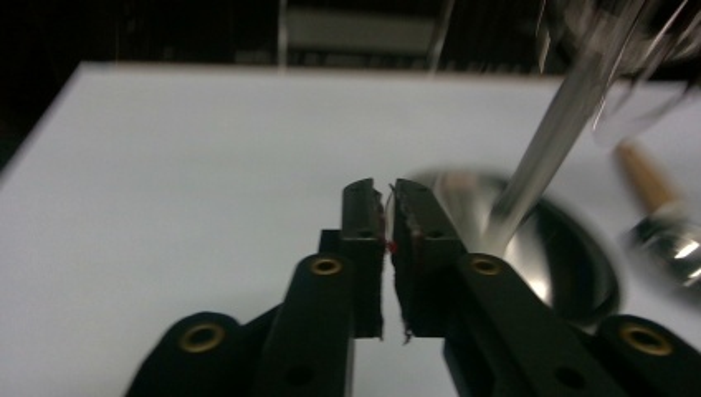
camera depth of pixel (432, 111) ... 36.2 centimetres
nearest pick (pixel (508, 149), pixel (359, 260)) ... pixel (359, 260)
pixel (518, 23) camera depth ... 197.3 centimetres
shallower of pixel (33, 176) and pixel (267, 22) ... pixel (33, 176)
